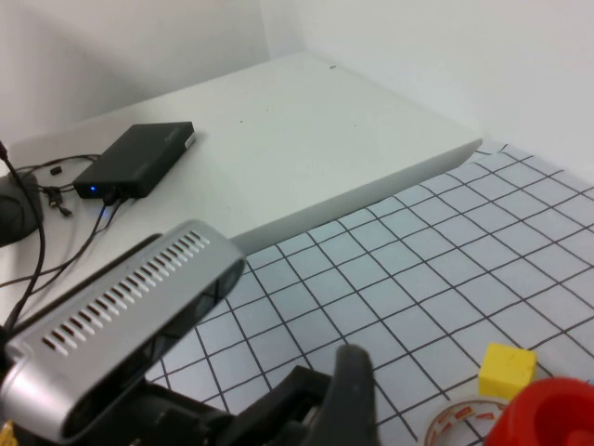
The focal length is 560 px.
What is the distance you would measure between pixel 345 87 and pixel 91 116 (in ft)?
1.69

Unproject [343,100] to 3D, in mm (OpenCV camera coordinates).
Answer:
(92, -217, 957)

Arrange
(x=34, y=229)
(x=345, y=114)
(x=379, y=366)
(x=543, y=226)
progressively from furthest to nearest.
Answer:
1. (x=345, y=114)
2. (x=34, y=229)
3. (x=543, y=226)
4. (x=379, y=366)

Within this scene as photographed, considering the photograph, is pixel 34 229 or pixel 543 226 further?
pixel 34 229

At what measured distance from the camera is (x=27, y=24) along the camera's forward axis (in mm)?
1005

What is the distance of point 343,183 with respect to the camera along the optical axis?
0.74m

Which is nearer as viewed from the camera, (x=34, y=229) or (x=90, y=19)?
(x=34, y=229)

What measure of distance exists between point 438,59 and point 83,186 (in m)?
0.53

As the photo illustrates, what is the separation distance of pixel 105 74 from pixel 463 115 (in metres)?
0.69

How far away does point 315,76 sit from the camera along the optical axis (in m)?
1.06

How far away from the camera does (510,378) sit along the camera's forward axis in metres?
0.41

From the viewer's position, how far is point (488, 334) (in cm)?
49.7

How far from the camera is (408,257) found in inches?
23.73

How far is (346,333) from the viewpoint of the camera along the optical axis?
1.731ft

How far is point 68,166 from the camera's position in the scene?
890 mm

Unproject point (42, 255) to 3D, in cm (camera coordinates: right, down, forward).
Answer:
(-29.2, 3.2, 66.7)

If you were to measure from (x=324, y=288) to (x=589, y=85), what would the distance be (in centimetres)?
35.3

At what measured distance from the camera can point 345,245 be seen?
25.07 inches

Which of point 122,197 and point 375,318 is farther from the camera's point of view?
point 122,197

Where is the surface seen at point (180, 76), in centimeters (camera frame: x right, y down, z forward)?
(-22.8, -31.7, 117.8)

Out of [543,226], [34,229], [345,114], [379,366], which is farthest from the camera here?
[345,114]

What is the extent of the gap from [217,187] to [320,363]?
68.8 centimetres

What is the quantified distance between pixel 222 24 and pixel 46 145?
441 millimetres
